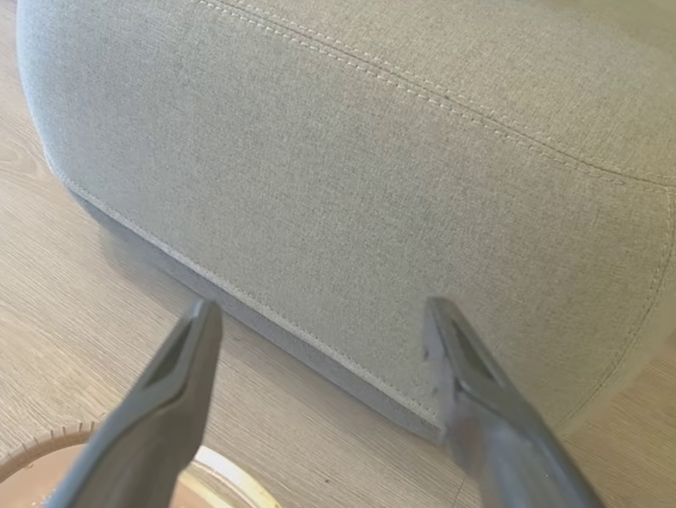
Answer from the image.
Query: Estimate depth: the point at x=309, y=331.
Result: 418 mm.
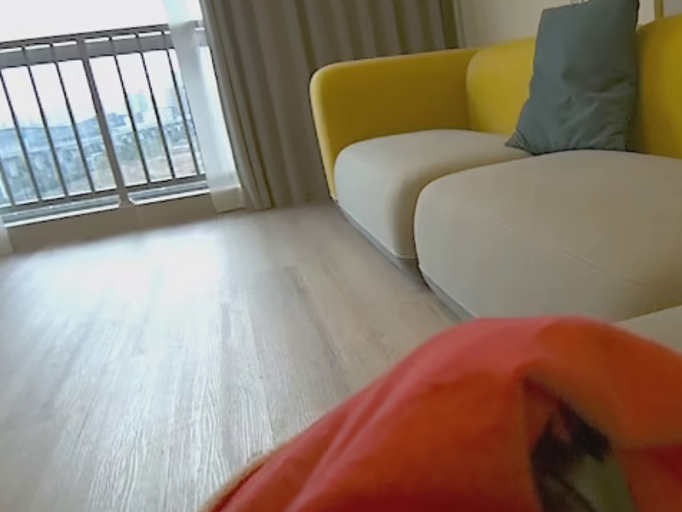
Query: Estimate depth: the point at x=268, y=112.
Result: 3498 mm.
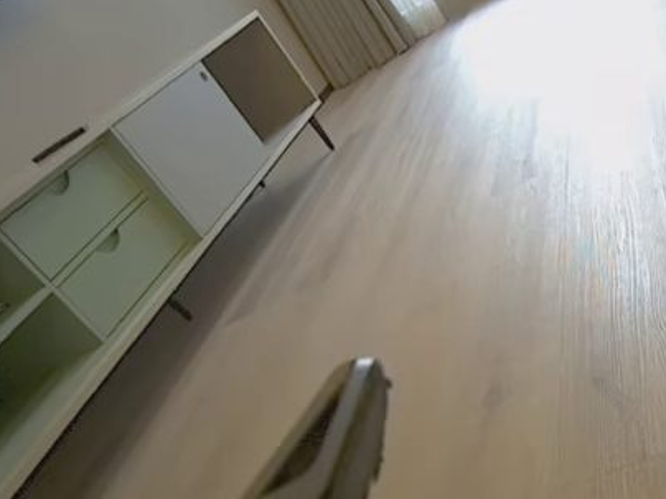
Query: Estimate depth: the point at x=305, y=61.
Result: 3532 mm.
